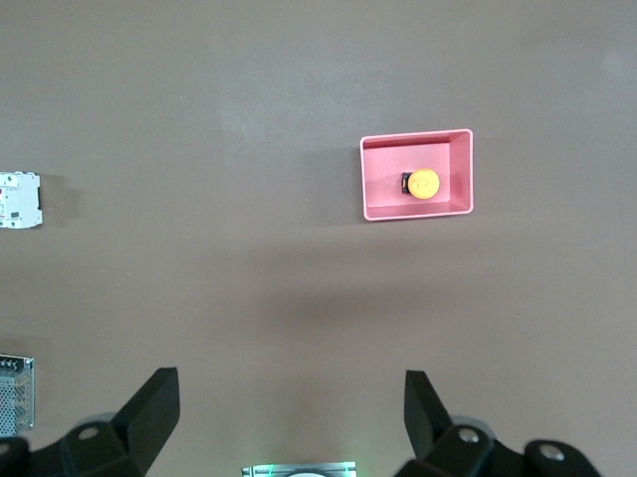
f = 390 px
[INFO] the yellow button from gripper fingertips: 38 centimetres
